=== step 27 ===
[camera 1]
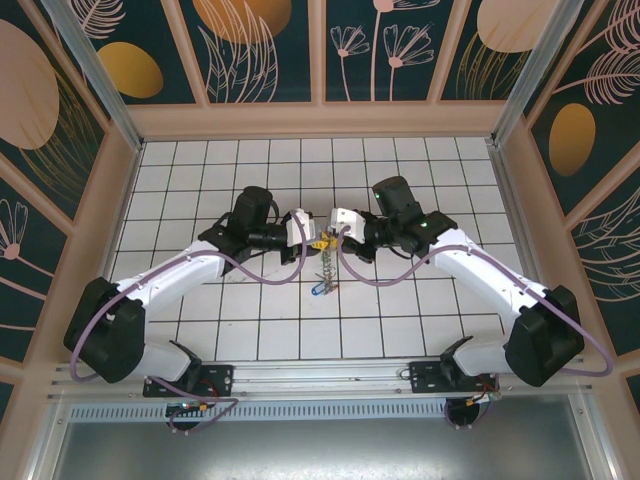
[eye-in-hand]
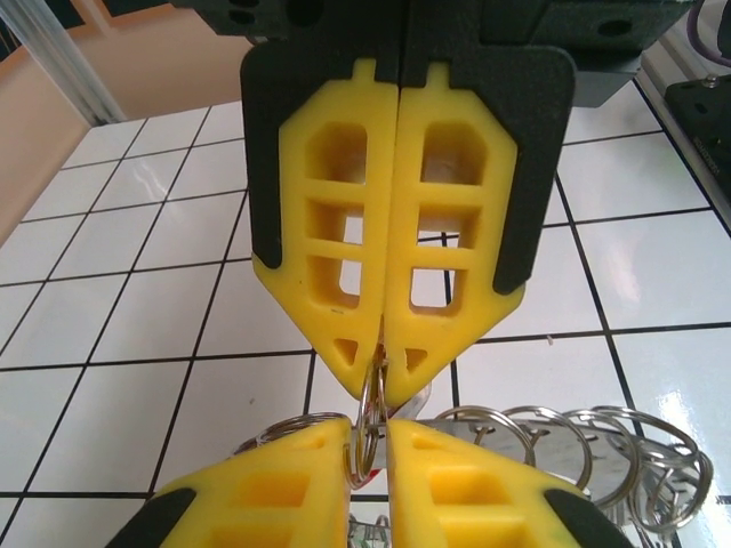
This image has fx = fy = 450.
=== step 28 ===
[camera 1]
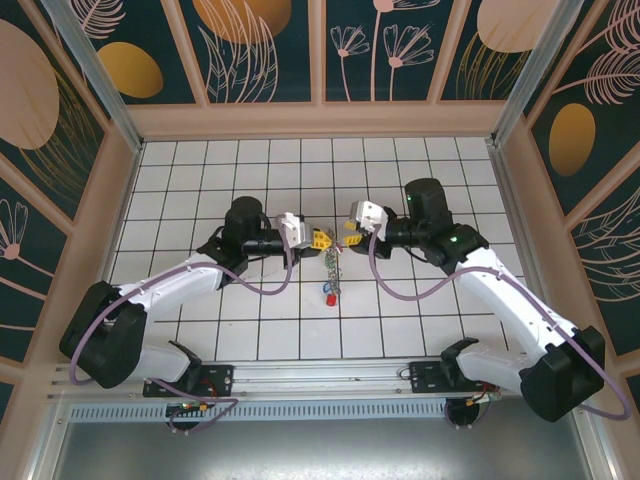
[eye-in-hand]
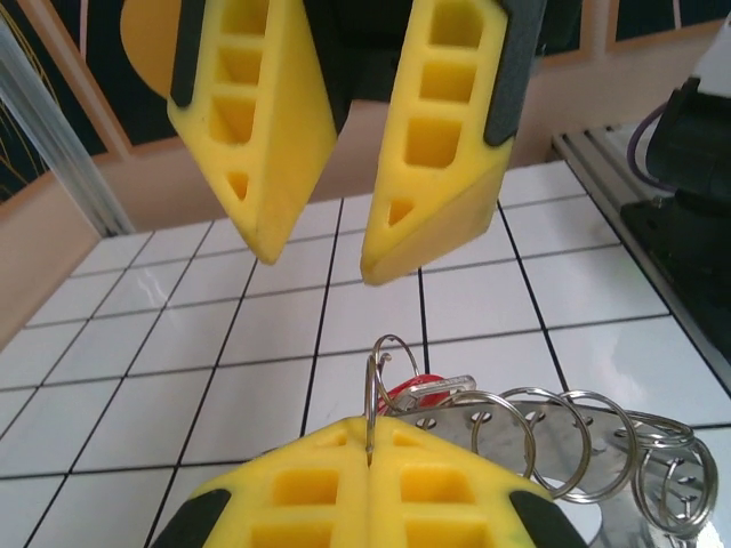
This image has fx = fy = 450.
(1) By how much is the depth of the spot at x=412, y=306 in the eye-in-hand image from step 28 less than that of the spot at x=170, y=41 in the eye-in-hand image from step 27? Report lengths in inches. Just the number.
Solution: 7.8
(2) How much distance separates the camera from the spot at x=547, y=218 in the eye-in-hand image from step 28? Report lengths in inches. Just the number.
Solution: 19.6
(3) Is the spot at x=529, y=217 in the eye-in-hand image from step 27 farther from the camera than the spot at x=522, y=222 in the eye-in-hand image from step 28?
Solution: nope
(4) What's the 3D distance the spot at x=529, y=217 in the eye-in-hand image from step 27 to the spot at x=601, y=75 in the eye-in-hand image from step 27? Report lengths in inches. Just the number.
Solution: 2.0
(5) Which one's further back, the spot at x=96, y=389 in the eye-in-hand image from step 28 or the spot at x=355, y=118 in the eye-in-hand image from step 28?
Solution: spot at x=355, y=118 in the eye-in-hand image from step 28
